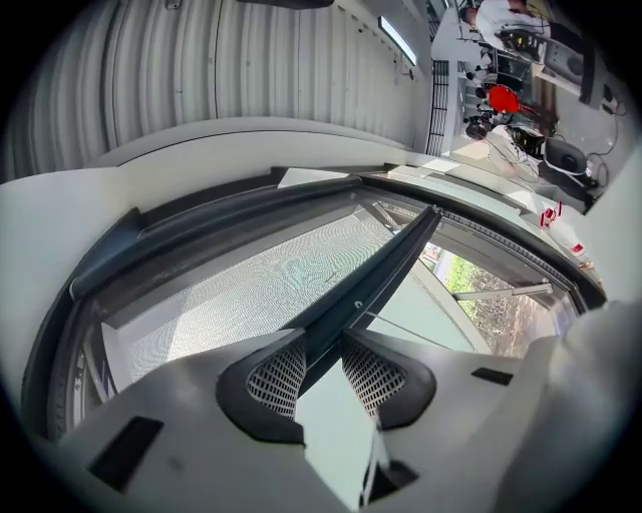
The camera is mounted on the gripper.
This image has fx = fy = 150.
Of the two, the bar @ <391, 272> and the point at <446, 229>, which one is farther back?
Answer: The point at <446, 229>
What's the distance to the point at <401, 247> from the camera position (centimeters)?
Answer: 18.5 cm
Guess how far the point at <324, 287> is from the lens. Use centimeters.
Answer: 36.3 cm
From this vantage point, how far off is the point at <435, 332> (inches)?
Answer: 14.3 in
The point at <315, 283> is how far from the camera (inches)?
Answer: 14.3 in
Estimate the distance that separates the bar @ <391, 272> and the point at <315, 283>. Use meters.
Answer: 0.233 m
